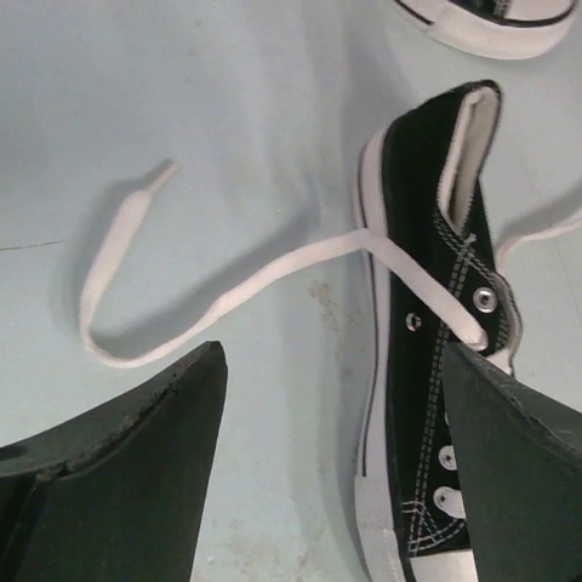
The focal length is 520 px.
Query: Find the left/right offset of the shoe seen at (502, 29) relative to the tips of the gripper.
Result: right: 9.9 cm
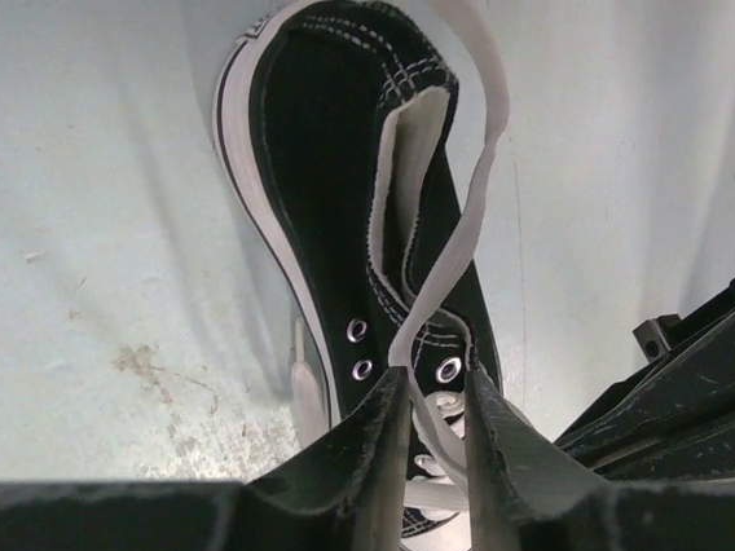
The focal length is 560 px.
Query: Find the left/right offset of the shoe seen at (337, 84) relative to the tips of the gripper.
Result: left: 2.3 cm
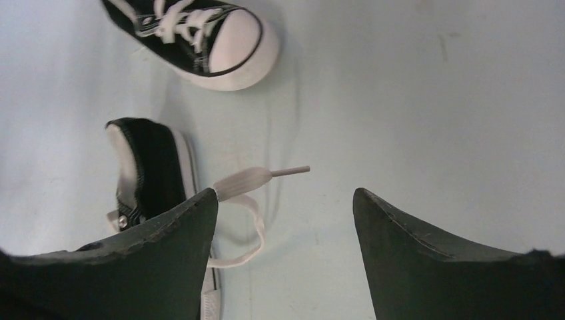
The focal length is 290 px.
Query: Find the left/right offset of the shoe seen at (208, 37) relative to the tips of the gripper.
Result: left: 7.4 cm
